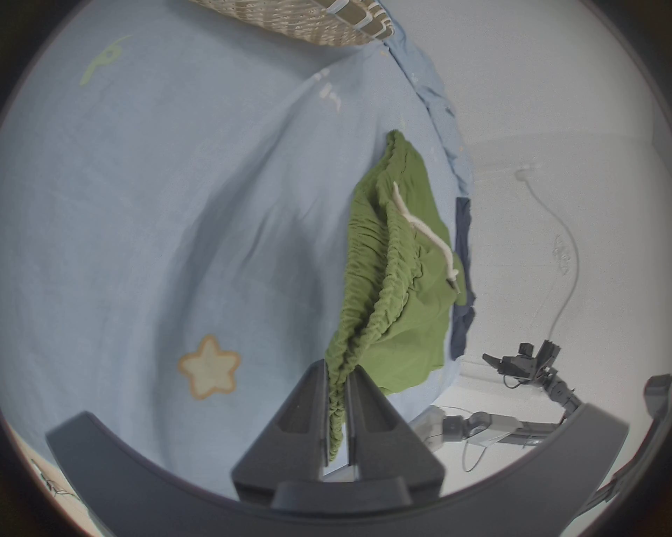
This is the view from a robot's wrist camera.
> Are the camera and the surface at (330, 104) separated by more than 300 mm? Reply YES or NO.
NO
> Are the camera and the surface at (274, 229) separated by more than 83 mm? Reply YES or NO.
YES
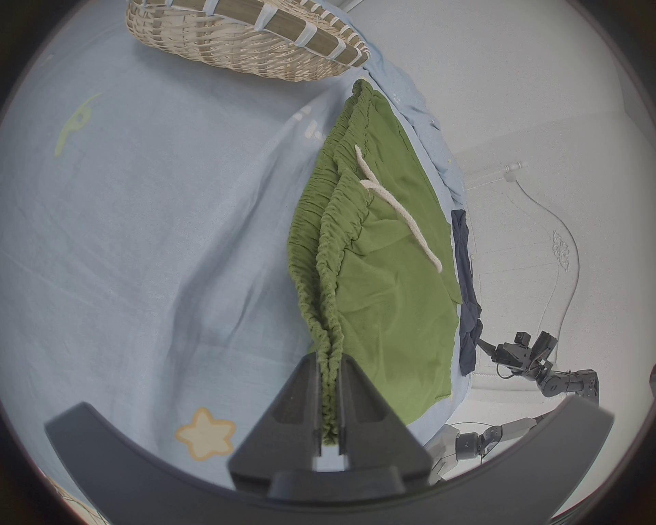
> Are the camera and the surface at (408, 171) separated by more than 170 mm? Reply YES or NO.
YES
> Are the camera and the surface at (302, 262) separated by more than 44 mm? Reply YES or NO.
YES
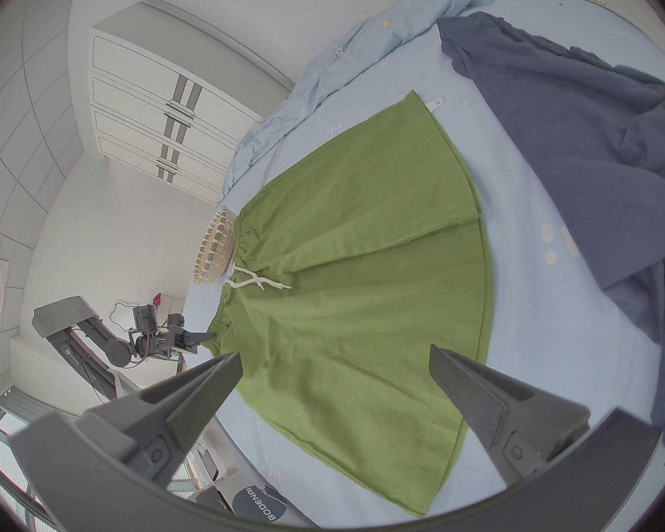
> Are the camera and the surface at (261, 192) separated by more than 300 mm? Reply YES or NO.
YES
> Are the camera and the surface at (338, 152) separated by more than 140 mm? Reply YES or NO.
YES
